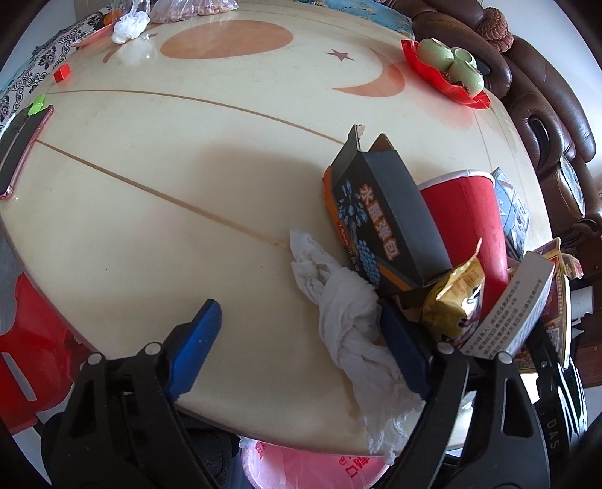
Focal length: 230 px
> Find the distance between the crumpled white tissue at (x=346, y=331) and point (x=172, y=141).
Approximately 17.9 cm
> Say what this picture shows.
A two-fingered gripper with blue pads is over the edge of a cream table where boxes, wrappers, a cup and tissue are gathered.
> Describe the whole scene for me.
A cream round table with moon and star designs has a pile of packaging near the gripper, including a dark box, a red cup, a gold wrapper and a crumpled white tissue. Farther back are a red dish holding pale green items, a phone at the left edge and some plastic bags. Brown leather seating stands behind the table, and a red plastic seat is at the lower left.
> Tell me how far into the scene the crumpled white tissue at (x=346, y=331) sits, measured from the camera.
Approximately 10.0 cm
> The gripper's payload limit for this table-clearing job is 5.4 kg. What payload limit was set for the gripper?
5.4 kg
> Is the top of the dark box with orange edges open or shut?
Open
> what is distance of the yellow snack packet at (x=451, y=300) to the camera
Approximately 6.9 cm
